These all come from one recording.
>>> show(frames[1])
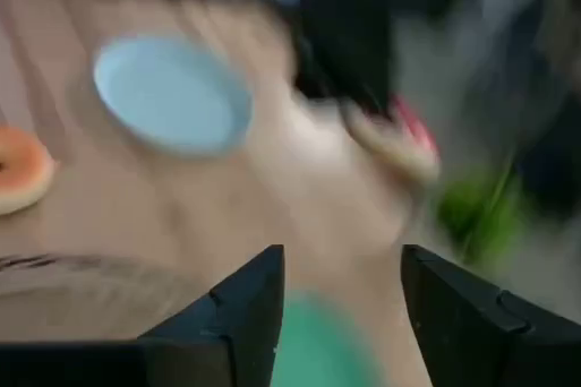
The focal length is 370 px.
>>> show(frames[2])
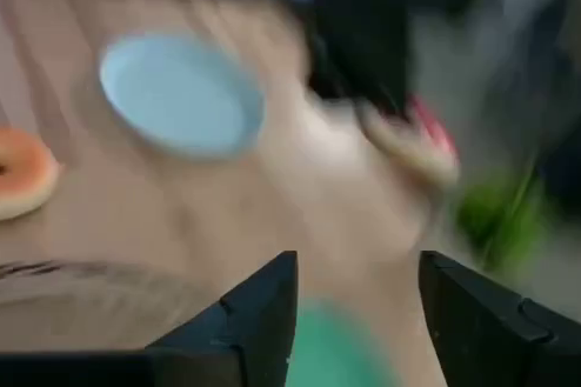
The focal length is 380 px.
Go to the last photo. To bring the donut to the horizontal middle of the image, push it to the right.
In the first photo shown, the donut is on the left.
